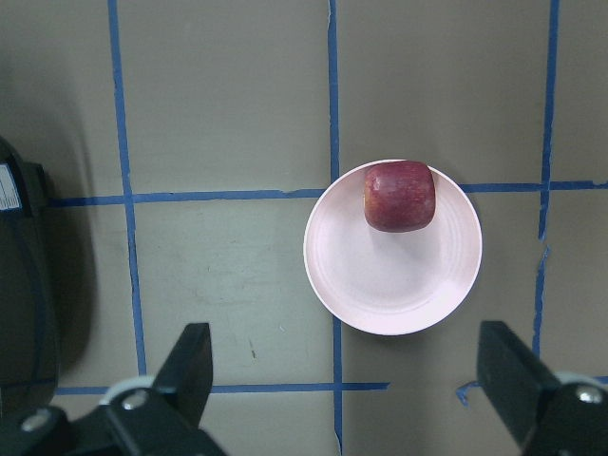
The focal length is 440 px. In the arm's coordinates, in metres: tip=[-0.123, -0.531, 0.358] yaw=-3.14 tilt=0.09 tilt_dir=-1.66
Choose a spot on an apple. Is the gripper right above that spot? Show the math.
Apple: at (400, 187)
Spot straight below the gripper: (326, 225)
Gap right in the image ~ 0.071 m
Gap up in the image ~ 0.044 m
Image right, in the arm's axes = (cos(yaw), sin(yaw)) = (cos(-3.14), sin(-3.14)) = (-1.000, -0.002)
Image up, in the arm's axes = (-sin(yaw), cos(yaw)) = (0.002, -1.000)
Move = gap right * image right + gap up * image up = 0.071 * (-1.000, -0.002) + 0.044 * (0.002, -1.000) = (-0.071, -0.044) m
Target = tip + move = (-0.123, -0.531) + (-0.071, -0.044) = (-0.194, -0.575) m
Distance to move = sqrt((-0.071)**2 + (-0.044)**2) = 0.084 m
Lined up (within 0.02 m)? 0.084 >= 0.02, so no
